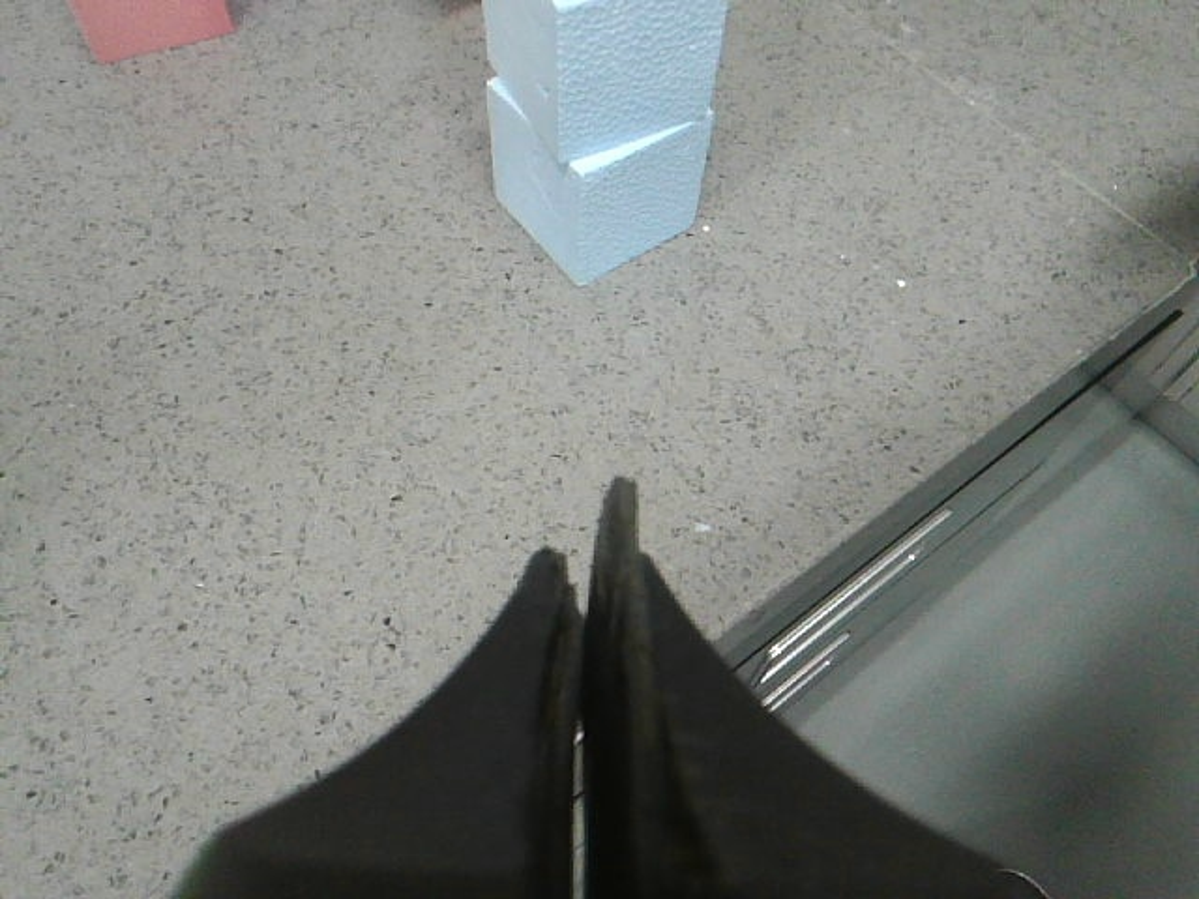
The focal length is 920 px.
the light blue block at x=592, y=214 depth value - 32.8 centimetres
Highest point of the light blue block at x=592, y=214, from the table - 5.7 centimetres
